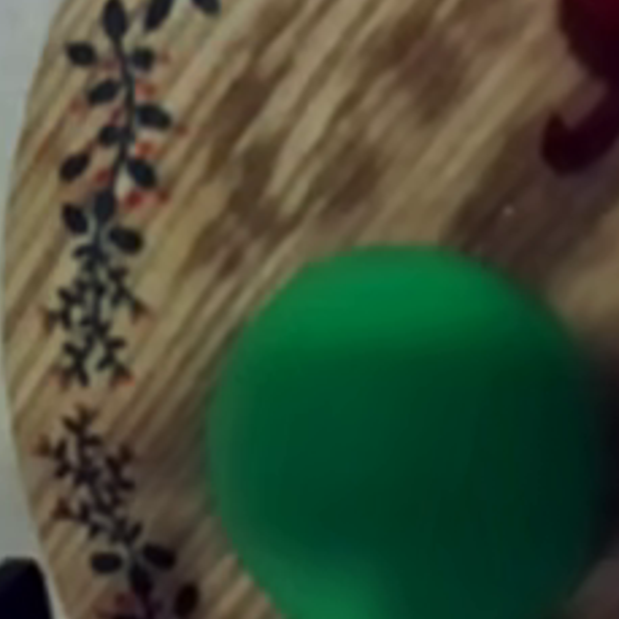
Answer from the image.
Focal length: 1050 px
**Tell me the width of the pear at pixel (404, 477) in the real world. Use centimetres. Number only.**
6.8

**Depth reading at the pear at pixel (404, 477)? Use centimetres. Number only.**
15.4

